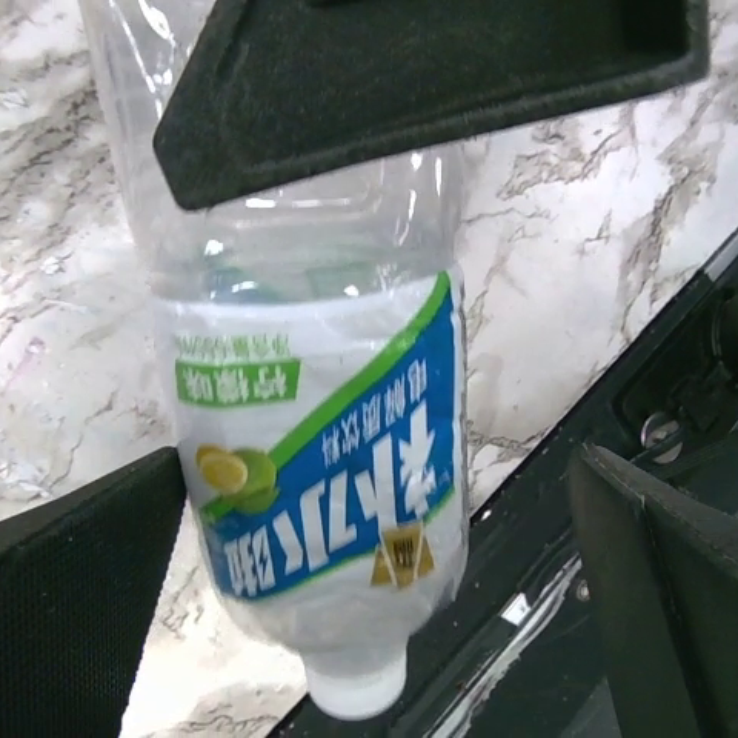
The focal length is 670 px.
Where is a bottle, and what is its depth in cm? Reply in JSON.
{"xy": [305, 280], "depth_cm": 11.6}
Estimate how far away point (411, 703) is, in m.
0.33
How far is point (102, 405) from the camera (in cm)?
27.8
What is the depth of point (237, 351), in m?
0.12
